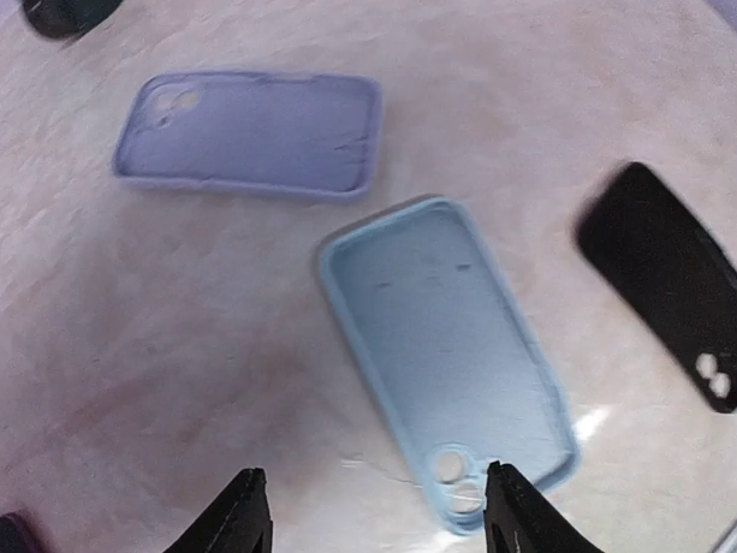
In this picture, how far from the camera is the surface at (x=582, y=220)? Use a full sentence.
The surface at (x=582, y=220) appears at a camera distance of 20.6 centimetres.

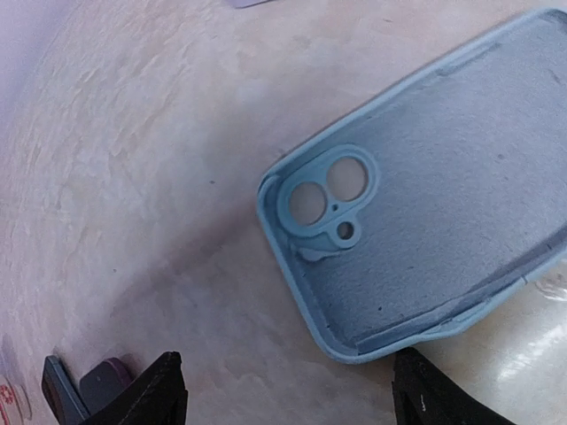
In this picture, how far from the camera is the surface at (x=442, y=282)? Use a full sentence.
The surface at (x=442, y=282) appears at a camera distance of 9.4 centimetres.

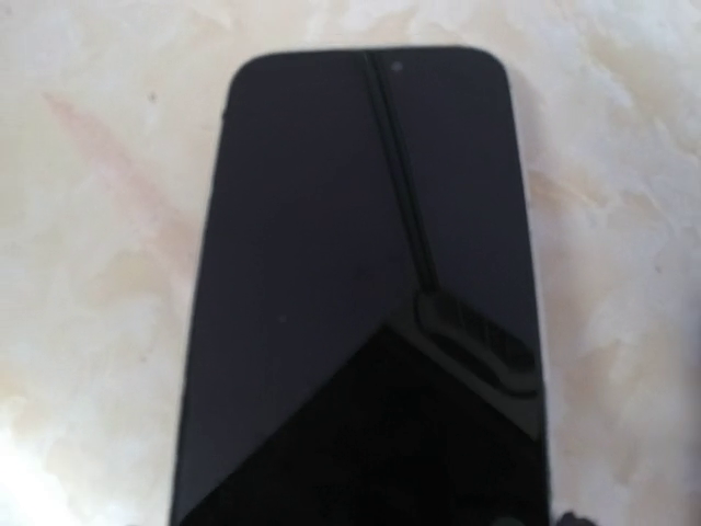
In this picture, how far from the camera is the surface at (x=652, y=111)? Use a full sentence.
The surface at (x=652, y=111) appears at a camera distance of 15.4 centimetres.

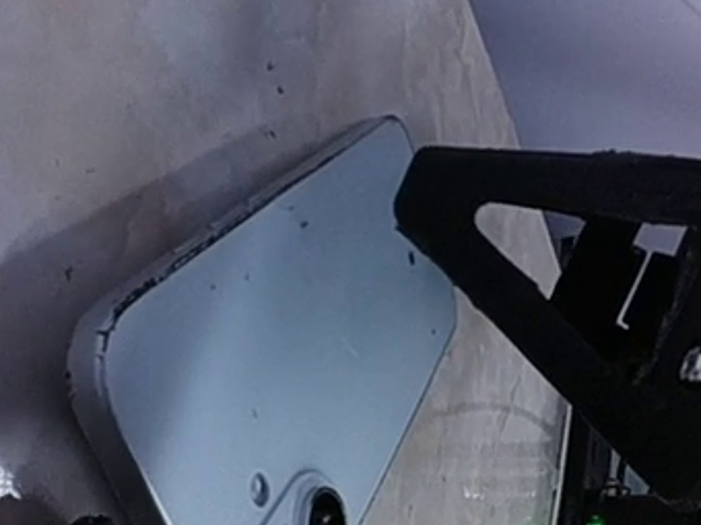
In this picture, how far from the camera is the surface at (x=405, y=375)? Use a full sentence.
The surface at (x=405, y=375) appears at a camera distance of 18.4 centimetres.

